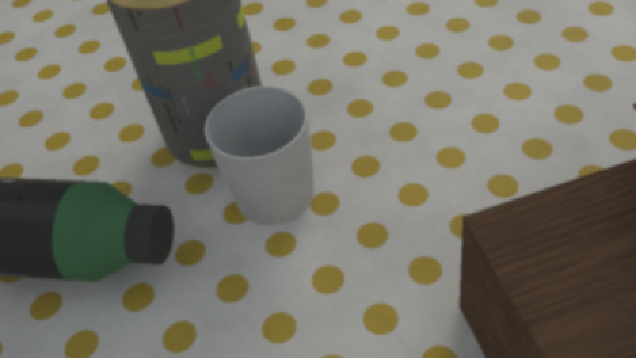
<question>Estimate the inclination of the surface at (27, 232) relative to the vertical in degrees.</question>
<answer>50</answer>
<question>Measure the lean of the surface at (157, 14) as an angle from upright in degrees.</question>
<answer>1</answer>
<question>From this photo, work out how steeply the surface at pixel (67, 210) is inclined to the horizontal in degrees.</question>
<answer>14</answer>
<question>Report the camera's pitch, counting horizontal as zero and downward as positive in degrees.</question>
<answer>49</answer>
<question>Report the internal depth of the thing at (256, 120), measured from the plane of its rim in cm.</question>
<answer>5.5</answer>
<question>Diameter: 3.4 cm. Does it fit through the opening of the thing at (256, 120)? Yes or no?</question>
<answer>yes</answer>
